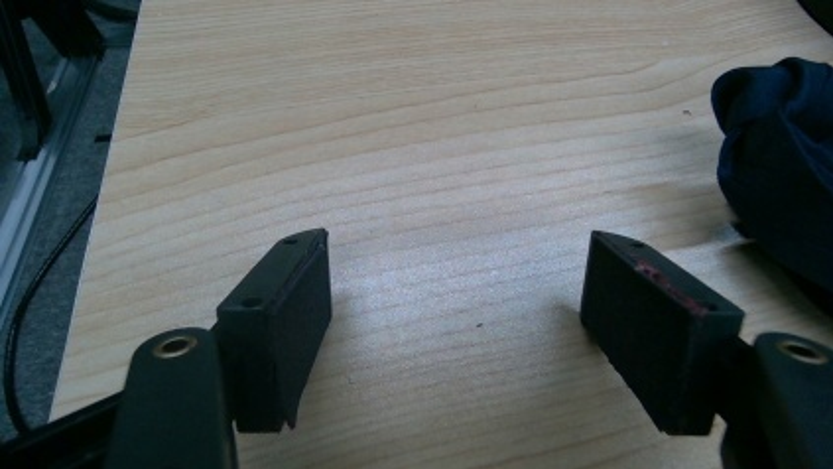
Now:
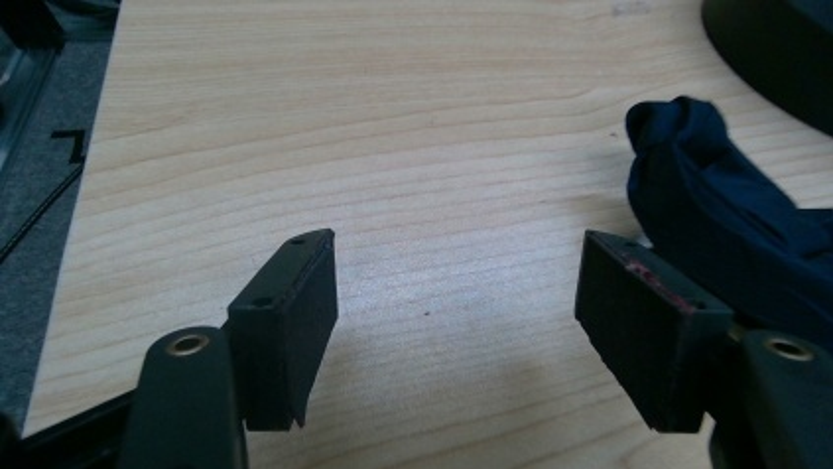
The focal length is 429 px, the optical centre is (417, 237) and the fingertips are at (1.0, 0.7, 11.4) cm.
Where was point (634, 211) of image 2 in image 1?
[727, 200]
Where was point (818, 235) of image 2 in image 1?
out of view
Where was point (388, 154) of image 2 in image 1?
[429, 143]
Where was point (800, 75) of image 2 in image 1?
out of view
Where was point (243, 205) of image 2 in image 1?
[271, 205]
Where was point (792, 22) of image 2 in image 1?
out of view
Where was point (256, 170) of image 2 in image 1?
[284, 165]
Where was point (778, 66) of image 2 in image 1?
out of view
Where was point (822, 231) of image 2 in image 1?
out of view
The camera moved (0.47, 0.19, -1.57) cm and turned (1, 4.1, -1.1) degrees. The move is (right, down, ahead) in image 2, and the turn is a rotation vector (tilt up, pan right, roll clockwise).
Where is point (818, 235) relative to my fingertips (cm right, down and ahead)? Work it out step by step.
Match in image 1: out of view, so can't triangulate
Depth by eye ≈ 11.9 cm
Right of the camera = (x - centre x) * depth / focal length = (818 - 417) * 11.9 / 429 = 11.1 cm
Down from the camera = (y - centre y) * depth / focal length = (235 - 237) * 11.9 / 429 = -0.1 cm
From the fingertips = (right, down, depth) - fingertips = (11.1, -0.1, 11.9) - (1.0, 0.7, 11.4) = (10.1, -0.8, 0.5) cm
Between the fingers? no
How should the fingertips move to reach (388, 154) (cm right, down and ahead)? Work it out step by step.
Match in image 1: (429, 143)
Lens distortion: small
Corrected for the turn = (429, 143) rotated by (-1, -4.1, 1.1) degrees = (400, 151)
Disparity in x = 400 - 388 = 12 px
Pixels from centre = 400 - 417 = -17 px
Depth = (focal length * move right - pixels from centre * move ahead) / disparity = (429 * 0.47 - (-17) * (-1.57)) / 12 = (201.63 - 26.69) / 12 = 174.94 / 12 = 14.6 cm
Right of the camera = (x - centre x) * depth / focal length = (388 - 417) * 14.6 / 429 = -1.0 cm
Down from the camera = (y - centre y) * depth / focal length = (154 - 237) * 14.6 / 429 = -2.8 cm
From the fingertips = (right, down, depth) - fingertips = (-1.0, -2.8, 14.6) - (1.0, 0.7, 11.4) = (-2.0, -3.5, 3.2) cm
Between the fingers? no
